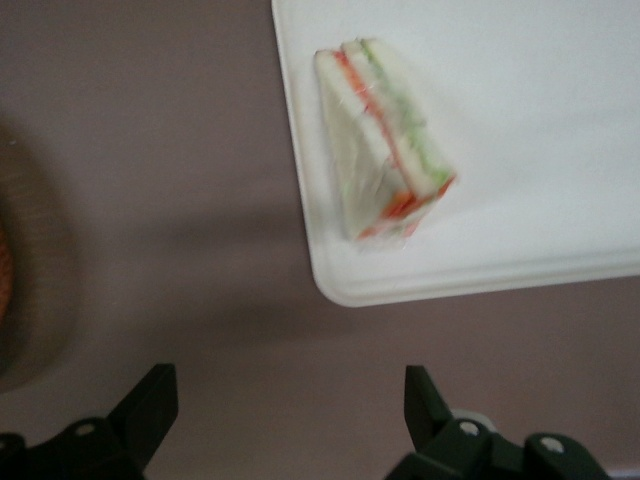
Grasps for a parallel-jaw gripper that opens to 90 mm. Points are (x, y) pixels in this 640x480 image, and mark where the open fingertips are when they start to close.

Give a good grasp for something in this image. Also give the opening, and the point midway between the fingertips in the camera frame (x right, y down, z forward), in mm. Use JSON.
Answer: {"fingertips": [[345, 183], [464, 152]], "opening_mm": 85, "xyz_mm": [57, -54, 273]}

